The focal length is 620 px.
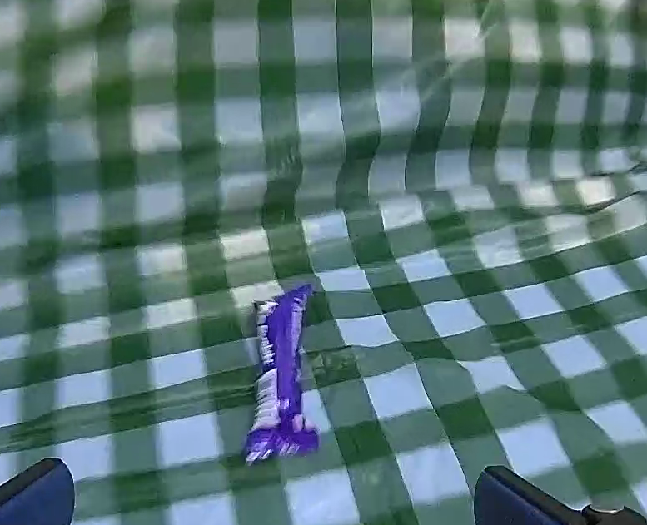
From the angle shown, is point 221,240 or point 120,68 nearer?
point 120,68

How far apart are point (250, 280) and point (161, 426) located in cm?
13.9

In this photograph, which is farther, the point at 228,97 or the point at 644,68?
the point at 644,68

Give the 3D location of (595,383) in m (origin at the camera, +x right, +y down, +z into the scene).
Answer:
(0.187, 0.078, 0.390)

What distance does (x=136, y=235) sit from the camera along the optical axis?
44.7 cm

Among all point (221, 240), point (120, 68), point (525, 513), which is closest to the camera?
point (525, 513)

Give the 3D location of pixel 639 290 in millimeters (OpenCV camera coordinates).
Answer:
(260, 18, 464)

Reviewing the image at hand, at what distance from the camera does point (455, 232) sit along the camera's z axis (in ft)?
1.681

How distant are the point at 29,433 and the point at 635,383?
0.411 m

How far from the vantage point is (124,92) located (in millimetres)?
418

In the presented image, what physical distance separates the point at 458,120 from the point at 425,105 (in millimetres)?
32

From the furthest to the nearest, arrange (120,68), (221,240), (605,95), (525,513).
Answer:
1. (605,95)
2. (221,240)
3. (120,68)
4. (525,513)

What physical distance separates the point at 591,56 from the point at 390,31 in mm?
205

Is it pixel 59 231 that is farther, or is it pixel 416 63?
pixel 416 63

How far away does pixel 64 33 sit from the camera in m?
0.394

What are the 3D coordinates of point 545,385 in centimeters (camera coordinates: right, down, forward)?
(14.9, 7.9, 39.2)

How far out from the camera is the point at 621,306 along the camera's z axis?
45.1 cm

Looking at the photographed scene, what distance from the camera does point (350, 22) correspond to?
451 millimetres

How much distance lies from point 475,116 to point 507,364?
20.8 cm

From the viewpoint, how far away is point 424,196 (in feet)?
1.656

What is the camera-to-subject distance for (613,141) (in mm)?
547

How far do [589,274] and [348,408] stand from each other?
24.0 cm

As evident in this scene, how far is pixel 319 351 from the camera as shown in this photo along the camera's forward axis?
42.5 cm
